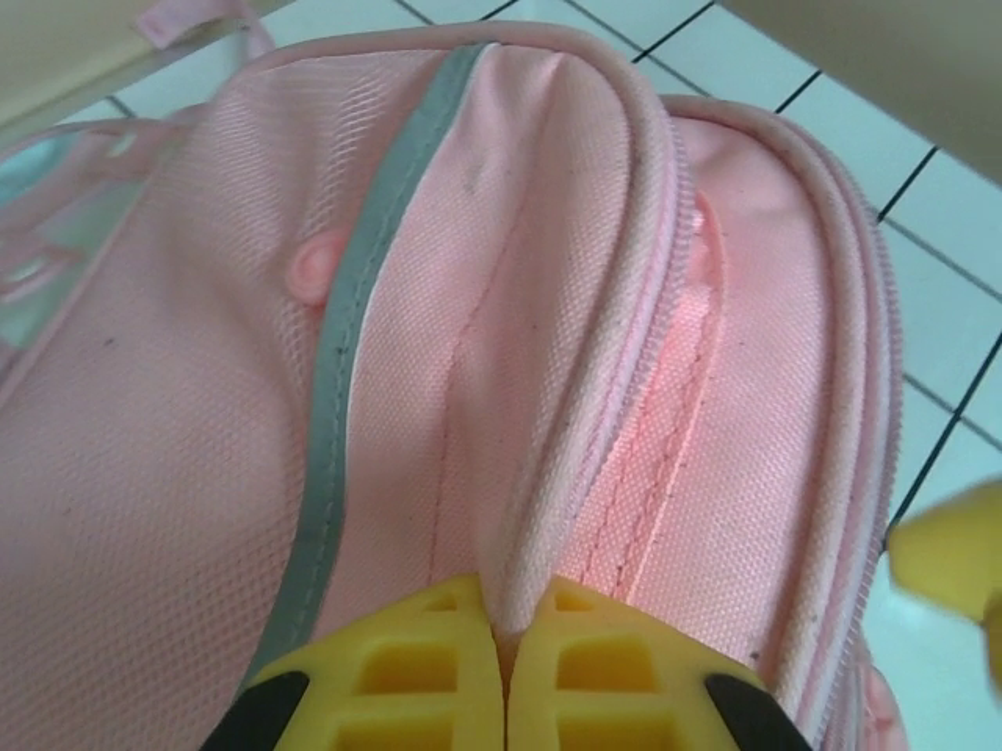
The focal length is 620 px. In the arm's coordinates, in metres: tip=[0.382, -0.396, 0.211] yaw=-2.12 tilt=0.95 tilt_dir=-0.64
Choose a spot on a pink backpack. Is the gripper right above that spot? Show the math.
Pink backpack: at (440, 305)
Where the gripper would land: (507, 604)
Error right in the picture: about -0.012 m
Error up in the picture: about 0.055 m
Picture right, in the arm's axes = (cos(yaw), sin(yaw)) = (cos(-2.12), sin(-2.12)) = (-0.522, -0.853)
Picture up, in the arm's axes = (-sin(yaw), cos(yaw)) = (0.853, -0.522)
Move = error right * picture right + error up * picture up = -0.012 * (-0.522, -0.853) + 0.055 * (0.853, -0.522) = (0.053, -0.018) m
Target = tip + move = (0.382, -0.396) + (0.053, -0.018) = (0.435, -0.414) m
Distance to move = sqrt(0.053^2 + (-0.018)^2) = 0.056 m
Lined up (within 0.02 m)? 0.056 >= 0.02, so no
